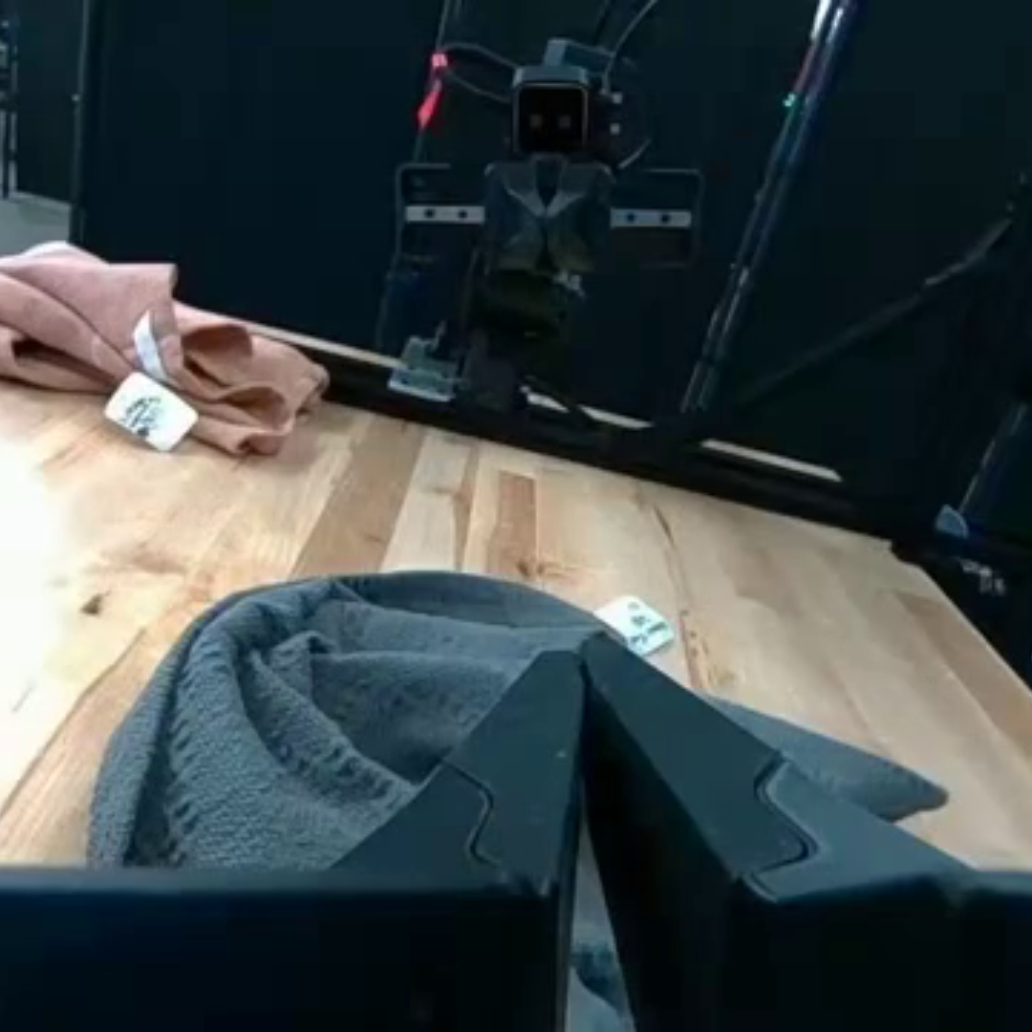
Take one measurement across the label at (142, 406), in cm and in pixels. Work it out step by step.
True size ≈ 5.2 cm
Endpoints: (116, 389), (182, 434)
Apparent size = √((182 - 116)² + (434 - 389)²) = 80 px
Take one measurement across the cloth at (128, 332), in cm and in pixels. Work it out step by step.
True size ≈ 8.5 cm
Endpoints: (110, 390), (150, 264)
Apparent size = √((150 - 110)² + (390 - 264)²) = 132 px
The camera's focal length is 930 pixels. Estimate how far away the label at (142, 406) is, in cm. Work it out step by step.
Depth = focal length · true size / apparent size = 930 · 5.2 / 80 = 60.5 cm
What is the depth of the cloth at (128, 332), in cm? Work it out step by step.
Depth = focal length · true size / apparent size = 930 · 8.5 / 132 = 59.9 cm
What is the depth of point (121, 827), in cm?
23.3
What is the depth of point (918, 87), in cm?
85.0
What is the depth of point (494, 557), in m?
0.545
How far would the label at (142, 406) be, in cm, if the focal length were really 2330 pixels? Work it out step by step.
Depth = focal length · true size / apparent size = 2330 · 5.2 / 80 = 151.4 cm
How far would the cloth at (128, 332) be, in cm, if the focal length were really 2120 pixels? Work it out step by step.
Depth = focal length · true size / apparent size = 2120 · 8.5 / 132 = 136.5 cm
